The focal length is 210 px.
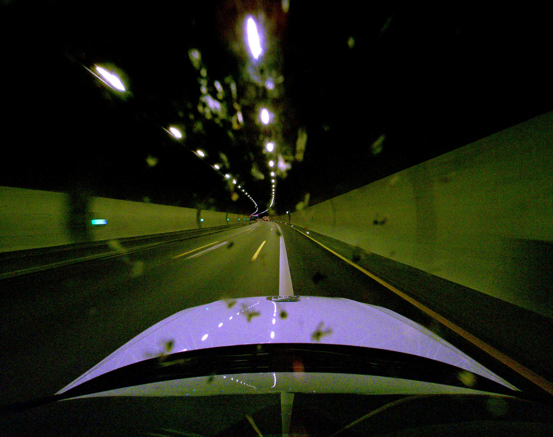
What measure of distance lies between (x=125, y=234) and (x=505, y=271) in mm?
20944

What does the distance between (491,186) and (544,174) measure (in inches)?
32.7

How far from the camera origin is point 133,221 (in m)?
17.8

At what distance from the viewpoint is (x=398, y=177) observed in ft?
22.7

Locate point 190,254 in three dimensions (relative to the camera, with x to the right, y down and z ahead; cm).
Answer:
(-394, 160, 908)

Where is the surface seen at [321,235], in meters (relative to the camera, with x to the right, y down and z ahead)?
(3.40, 1.51, 17.24)

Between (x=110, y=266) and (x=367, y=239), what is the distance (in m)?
10.3

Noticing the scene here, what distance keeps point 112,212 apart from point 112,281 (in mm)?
13340

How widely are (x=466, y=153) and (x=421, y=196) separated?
72.4 inches

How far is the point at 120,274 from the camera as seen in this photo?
6071mm

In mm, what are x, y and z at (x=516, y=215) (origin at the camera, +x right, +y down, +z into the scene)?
(4173, -30, 3660)

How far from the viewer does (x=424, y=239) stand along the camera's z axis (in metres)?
5.98

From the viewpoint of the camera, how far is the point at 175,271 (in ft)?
20.4

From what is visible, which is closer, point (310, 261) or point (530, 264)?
point (530, 264)

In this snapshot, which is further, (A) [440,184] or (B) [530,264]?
(A) [440,184]

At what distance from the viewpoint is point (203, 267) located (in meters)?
6.66

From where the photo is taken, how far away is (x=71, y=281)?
536cm

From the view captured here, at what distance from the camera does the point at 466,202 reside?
4647mm

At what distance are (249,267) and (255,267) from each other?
8.8 inches

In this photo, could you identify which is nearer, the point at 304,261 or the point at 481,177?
the point at 481,177

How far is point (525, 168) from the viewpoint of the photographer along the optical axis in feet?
11.4

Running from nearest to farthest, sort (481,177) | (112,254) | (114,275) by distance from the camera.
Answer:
(481,177)
(114,275)
(112,254)

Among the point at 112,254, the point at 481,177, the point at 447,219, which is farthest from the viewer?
the point at 112,254
